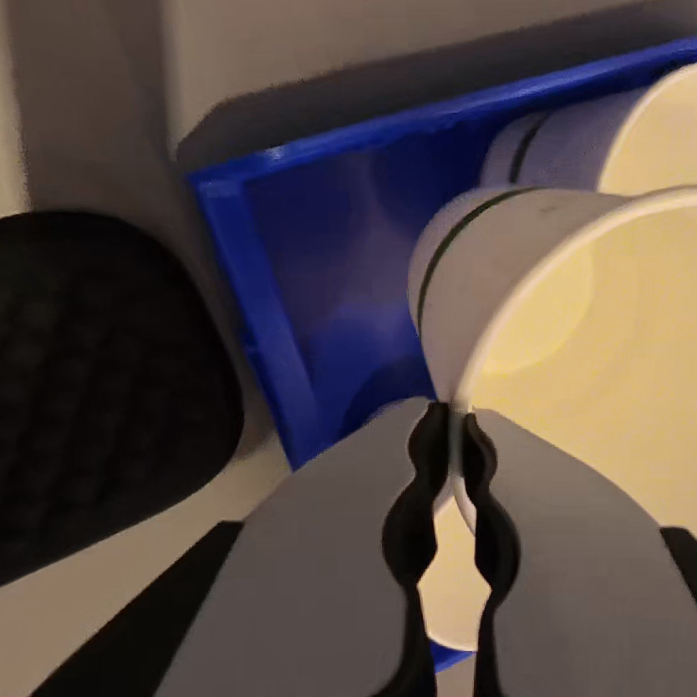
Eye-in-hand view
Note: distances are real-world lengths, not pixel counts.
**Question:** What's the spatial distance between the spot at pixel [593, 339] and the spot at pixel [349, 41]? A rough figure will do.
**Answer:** 17 cm

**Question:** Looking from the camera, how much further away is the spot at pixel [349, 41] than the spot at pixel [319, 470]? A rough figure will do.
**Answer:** 19 cm

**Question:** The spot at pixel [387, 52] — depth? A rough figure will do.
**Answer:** 30 cm

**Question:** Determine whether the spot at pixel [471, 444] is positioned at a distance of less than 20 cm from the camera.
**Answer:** yes

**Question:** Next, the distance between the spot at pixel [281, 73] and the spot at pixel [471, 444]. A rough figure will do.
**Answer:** 22 cm

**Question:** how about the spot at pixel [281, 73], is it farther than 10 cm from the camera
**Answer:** yes

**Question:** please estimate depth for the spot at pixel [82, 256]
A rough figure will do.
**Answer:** 27 cm

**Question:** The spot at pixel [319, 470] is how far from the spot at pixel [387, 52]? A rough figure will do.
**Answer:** 24 cm

